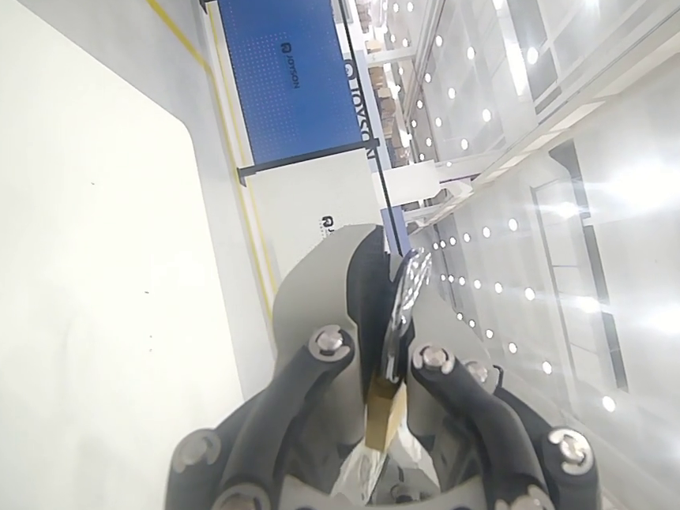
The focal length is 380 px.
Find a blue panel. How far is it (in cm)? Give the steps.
Pixel: (288, 78)
Edge pixels: (235, 80), (342, 56)
Size in pixels = √((342 - 235)² + (80 - 56)²) = 110 px
Real size ≈ 94.7 cm
Depth = focal length · real size / size in pixels = 380 · 94.7 / 110 = 327.1 cm
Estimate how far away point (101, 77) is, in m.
0.41
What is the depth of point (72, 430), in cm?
28.3
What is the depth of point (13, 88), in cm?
28.3
